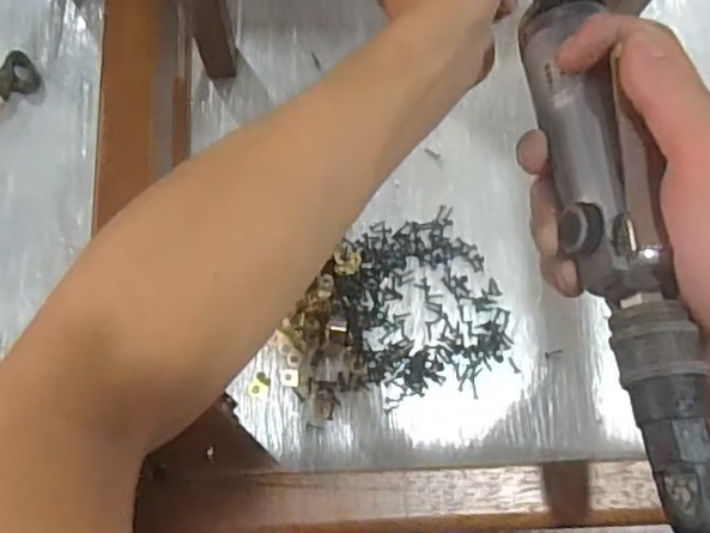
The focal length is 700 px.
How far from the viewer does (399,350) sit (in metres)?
0.727

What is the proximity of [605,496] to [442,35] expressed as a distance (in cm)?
21.2

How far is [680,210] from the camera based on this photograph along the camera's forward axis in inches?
9.60

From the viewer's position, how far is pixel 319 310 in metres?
0.722

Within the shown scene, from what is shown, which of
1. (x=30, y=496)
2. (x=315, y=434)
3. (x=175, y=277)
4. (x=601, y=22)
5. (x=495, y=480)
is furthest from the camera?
(x=315, y=434)

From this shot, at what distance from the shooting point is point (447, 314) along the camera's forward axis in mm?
739

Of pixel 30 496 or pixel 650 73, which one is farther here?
pixel 650 73

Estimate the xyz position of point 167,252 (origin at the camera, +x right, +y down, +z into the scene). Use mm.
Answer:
(-68, -5, 249)

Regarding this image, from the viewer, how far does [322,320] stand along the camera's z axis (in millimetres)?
721

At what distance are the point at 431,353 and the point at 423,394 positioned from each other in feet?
0.138

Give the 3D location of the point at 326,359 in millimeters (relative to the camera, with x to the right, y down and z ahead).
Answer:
(-31, 96, 724)

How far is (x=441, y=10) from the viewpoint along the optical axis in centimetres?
32.1

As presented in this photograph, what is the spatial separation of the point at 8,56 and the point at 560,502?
2.475 ft

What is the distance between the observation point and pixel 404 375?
722 mm

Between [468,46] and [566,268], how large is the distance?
12.5cm

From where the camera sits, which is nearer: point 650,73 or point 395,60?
point 650,73

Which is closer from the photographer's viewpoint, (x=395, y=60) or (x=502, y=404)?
(x=395, y=60)

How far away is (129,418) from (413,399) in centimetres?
50.5

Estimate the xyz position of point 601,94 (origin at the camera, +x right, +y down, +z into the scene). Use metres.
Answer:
(0.094, -0.067, 0.277)

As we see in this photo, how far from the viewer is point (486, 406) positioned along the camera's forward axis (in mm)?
718

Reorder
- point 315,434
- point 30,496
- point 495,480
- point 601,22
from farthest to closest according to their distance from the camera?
point 315,434, point 495,480, point 601,22, point 30,496

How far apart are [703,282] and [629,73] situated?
0.079m

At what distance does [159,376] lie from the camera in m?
0.248
